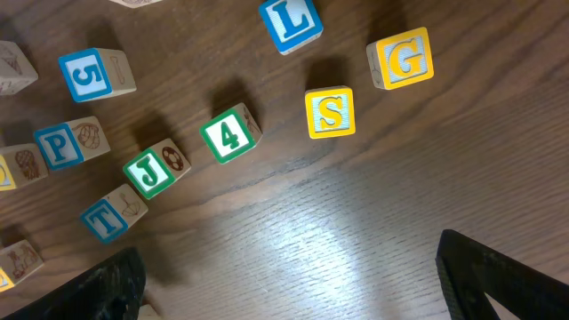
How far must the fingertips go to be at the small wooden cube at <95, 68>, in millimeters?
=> 181
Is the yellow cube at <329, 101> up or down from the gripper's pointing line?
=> up
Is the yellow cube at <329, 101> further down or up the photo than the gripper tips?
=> up
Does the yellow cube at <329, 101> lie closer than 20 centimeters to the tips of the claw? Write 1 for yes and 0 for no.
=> 1
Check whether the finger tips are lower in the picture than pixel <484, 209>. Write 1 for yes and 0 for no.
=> 1
